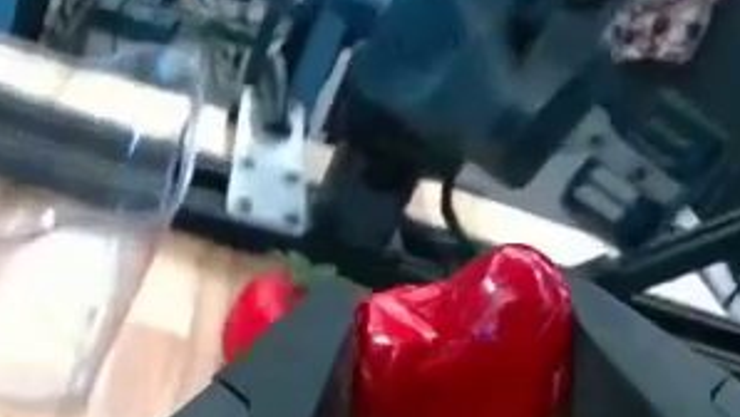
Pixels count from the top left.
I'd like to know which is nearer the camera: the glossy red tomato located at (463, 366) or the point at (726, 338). the glossy red tomato located at (463, 366)
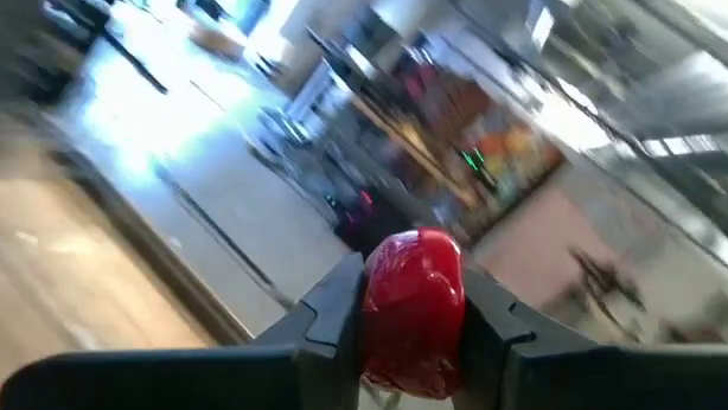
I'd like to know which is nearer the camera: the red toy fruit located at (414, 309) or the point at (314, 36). the red toy fruit located at (414, 309)
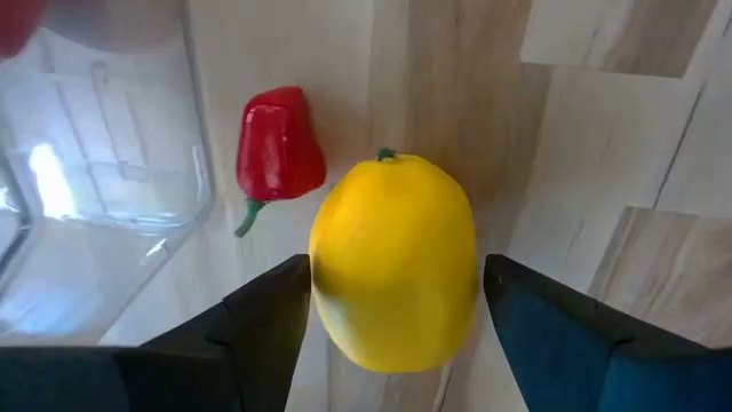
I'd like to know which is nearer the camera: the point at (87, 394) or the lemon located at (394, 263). the point at (87, 394)
